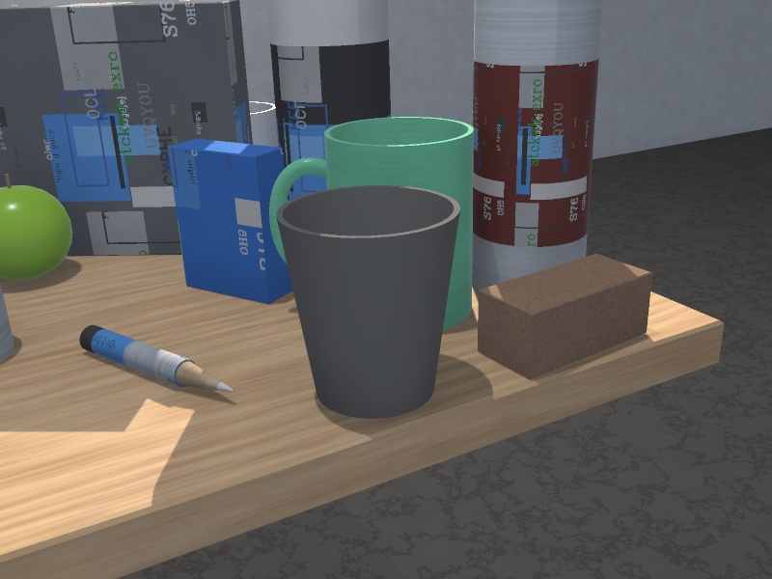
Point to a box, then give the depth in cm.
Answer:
(229, 218), 52.6 cm

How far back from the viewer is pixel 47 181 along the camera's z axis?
2.017 ft

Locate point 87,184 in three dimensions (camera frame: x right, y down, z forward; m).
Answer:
(-0.227, -0.080, 0.614)

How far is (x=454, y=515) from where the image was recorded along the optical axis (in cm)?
165.1

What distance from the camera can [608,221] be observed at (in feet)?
11.28

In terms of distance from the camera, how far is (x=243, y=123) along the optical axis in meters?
0.62

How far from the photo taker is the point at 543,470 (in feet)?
5.87

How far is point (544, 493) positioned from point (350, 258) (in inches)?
57.92

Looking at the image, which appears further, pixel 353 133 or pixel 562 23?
pixel 353 133

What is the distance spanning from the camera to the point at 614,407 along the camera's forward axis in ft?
6.65

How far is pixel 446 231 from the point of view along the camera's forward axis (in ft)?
1.21

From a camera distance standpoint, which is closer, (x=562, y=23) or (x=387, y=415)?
(x=387, y=415)

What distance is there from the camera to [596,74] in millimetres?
487

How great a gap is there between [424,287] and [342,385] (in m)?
0.07

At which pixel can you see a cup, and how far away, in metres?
[371,291], 0.361 metres

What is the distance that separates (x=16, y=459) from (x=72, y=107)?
311 mm

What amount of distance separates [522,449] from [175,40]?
1.48m

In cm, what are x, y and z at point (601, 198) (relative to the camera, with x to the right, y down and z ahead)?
(100.7, -42.6, 376.9)

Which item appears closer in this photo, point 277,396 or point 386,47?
point 277,396
